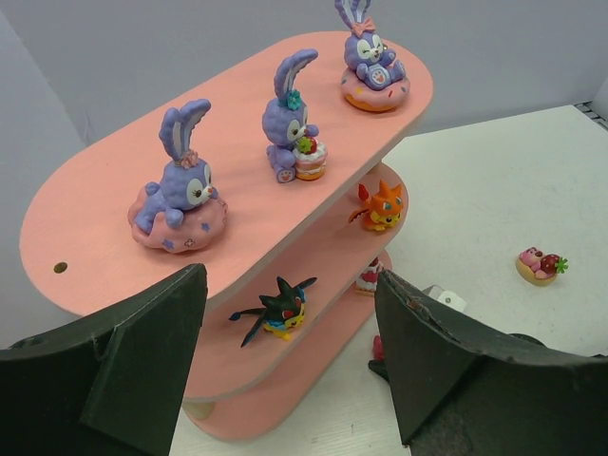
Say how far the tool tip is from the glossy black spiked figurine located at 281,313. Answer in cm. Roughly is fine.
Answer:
Looks like 19 centimeters.
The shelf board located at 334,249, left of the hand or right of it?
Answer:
Right, that's it.
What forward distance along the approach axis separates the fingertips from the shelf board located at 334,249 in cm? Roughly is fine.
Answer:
Around 18 centimeters to go.
